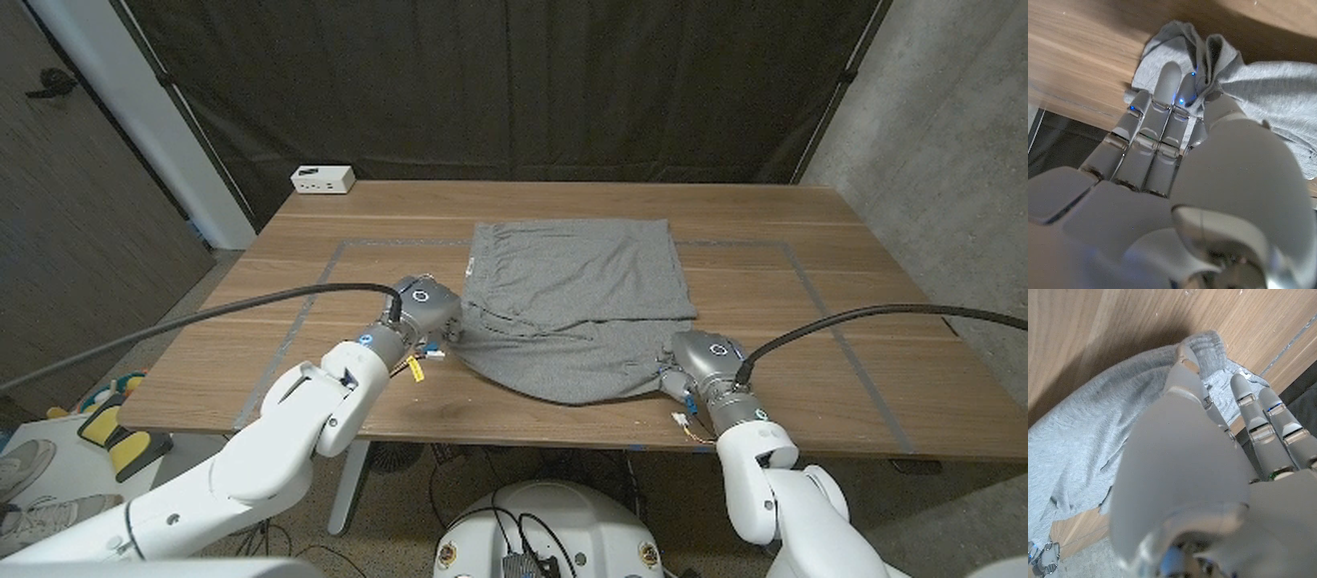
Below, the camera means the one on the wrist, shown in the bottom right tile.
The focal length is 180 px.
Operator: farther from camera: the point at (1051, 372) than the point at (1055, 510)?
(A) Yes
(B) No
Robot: B
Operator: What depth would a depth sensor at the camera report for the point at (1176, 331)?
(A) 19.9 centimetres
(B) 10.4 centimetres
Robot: A
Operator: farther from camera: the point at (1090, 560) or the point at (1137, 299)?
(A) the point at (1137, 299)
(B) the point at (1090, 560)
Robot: B
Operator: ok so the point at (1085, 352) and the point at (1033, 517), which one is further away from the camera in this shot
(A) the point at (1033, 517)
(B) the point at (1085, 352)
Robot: A
